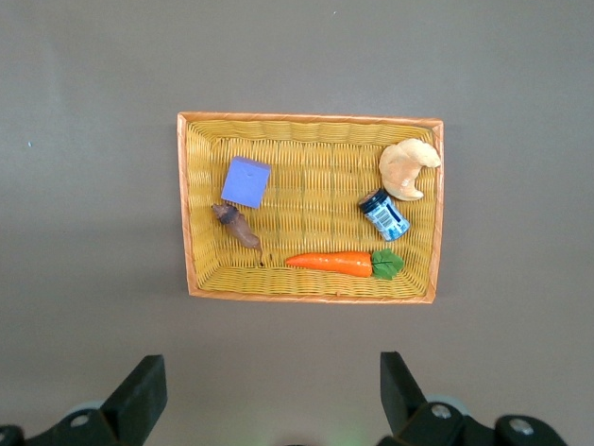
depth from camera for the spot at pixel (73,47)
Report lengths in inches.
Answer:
The depth is 22.9 inches.
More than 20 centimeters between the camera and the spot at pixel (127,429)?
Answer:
no
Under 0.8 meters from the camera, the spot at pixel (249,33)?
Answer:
yes
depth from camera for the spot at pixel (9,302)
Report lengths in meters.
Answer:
Maybe 0.651 meters.
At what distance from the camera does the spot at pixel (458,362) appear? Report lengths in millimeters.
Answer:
Around 654 millimeters.
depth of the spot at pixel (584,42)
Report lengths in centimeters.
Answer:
56.8 centimeters, roughly.
